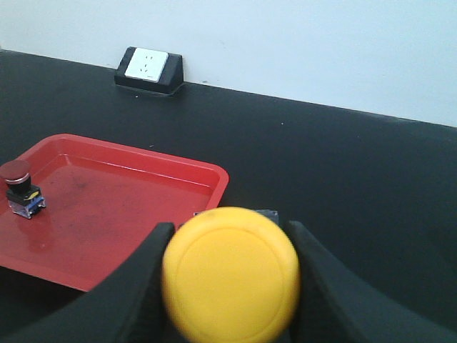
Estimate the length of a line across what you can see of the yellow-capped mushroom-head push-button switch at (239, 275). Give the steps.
Actual size ≈ 3.5 cm
Endpoints: (161, 275), (300, 275)
Size in pixels = 300 - 161 = 139 px
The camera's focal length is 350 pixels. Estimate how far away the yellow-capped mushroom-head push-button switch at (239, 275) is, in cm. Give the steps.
Depth = focal length · actual size / size in pixels = 350 · 3.5 / 139 = 8.8 cm
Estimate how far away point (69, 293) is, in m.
0.41
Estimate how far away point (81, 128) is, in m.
0.70
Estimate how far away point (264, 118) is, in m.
0.78
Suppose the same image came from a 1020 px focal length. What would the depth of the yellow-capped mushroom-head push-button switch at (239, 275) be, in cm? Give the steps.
Depth = focal length · actual size / size in pixels = 1020 · 3.5 / 139 = 25.7 cm
